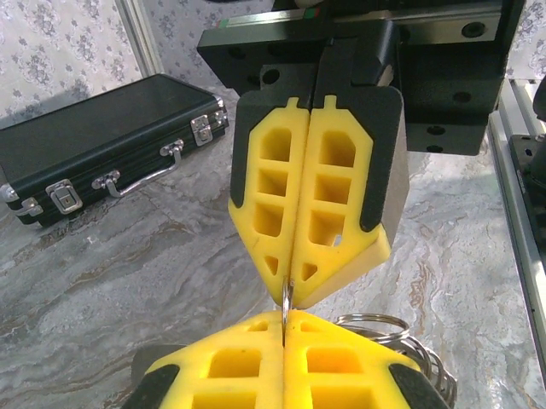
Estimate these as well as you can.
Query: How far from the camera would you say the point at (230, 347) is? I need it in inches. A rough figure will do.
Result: 3 inches
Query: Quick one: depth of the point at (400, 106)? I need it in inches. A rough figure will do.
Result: 4 inches
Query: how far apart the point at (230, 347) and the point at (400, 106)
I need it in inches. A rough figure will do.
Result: 3 inches
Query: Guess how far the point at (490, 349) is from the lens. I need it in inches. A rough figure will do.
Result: 10 inches
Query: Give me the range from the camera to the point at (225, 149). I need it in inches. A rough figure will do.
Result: 20 inches
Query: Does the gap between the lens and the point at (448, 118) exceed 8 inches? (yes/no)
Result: no
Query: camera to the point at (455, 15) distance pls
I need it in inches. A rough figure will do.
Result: 4 inches
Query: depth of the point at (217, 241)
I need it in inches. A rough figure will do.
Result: 14 inches
